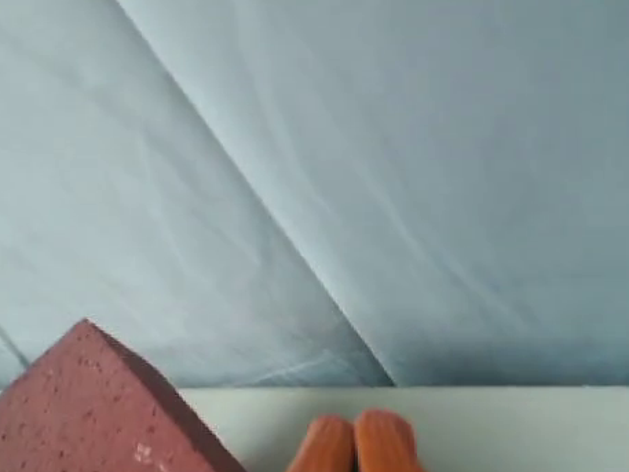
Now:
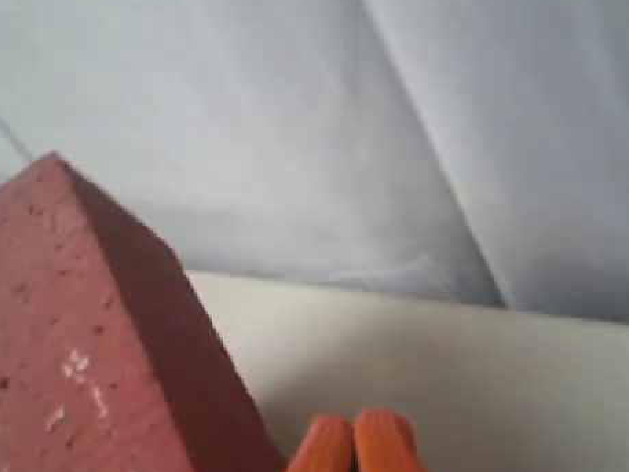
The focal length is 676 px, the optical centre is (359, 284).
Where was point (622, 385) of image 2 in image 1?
[469, 423]
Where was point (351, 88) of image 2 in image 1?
[262, 257]
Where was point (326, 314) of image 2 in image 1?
[261, 407]
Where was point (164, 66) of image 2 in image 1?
[126, 254]
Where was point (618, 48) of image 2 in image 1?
[418, 228]
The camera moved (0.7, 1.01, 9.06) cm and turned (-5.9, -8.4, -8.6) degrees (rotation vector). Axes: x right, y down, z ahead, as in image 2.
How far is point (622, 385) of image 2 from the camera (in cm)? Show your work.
Match in image 1: (469, 423)
Lens distortion: small
Without the rotation = (469, 423) rotated by (5.9, 8.4, 8.6) degrees = (553, 378)
Disparity in x = 553 - 622 = -69 px
Pixels from centre = 553 - 359 = 194 px
Depth = (focal length * move right - pixels from centre * move ahead) / disparity = (676 * 0.7 - 194 * 9.06) / (-69) = (473.2 - 1757.64) / (-69) = -1284.44 / (-69) = 18.6 cm
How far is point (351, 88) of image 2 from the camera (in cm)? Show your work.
Match in image 1: (262, 257)
Lens distortion: small
Without the rotation = (262, 257) rotated by (5.9, 8.4, 8.6) degrees = (371, 181)
Disparity in y = 181 - 88 = 93 px
Pixels from centre = 181 - 284 = -103 px
Depth = (focal length * move down - pixels from centre * move ahead) / disparity = (676 * 1.01 - (-103) * 9.06) / 93 = (682.76 - (-933.18)) / 93 = 1615.94 / 93 = 17.4 cm
